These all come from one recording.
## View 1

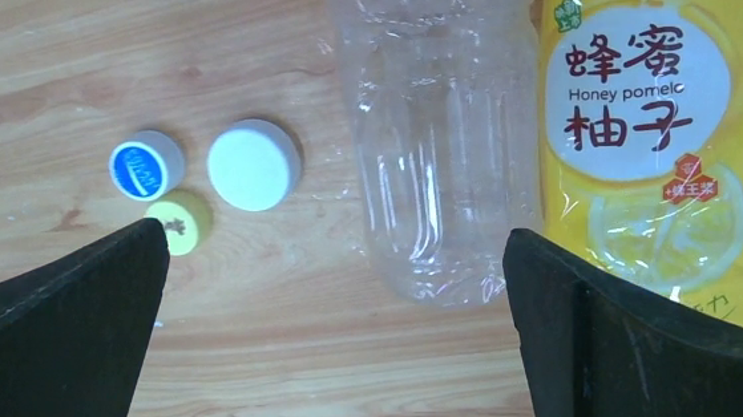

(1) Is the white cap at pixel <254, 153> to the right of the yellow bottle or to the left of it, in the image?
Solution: left
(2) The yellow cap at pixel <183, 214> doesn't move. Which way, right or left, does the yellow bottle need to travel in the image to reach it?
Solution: left
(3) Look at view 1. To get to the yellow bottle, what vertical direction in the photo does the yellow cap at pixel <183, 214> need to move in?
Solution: up
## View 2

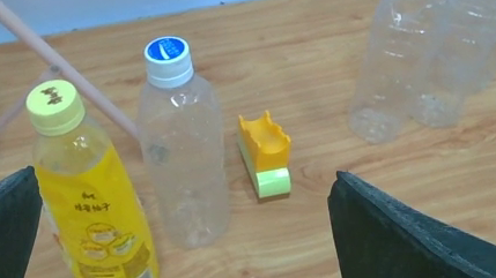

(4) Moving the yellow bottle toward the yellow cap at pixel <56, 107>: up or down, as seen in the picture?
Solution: up
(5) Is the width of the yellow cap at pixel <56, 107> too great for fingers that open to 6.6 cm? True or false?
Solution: false
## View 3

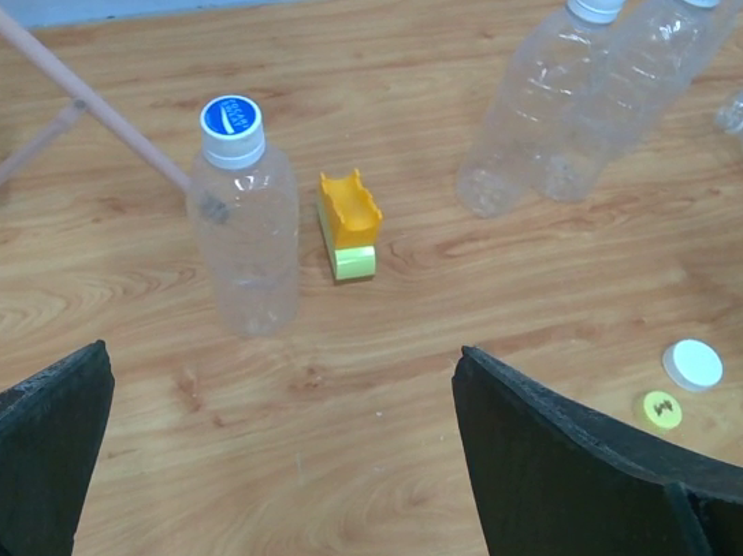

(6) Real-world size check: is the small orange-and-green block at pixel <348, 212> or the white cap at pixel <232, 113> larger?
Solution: the small orange-and-green block
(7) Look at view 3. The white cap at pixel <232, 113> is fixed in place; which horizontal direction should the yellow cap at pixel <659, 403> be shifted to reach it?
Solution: left
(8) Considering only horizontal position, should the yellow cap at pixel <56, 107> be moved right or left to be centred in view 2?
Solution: right
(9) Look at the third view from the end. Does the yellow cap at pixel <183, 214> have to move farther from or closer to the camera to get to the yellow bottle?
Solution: closer
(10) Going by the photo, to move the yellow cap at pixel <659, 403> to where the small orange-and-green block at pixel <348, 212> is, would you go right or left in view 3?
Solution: left
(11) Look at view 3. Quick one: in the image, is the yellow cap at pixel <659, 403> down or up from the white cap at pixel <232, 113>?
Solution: down
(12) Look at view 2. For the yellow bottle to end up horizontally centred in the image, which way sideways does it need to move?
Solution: right
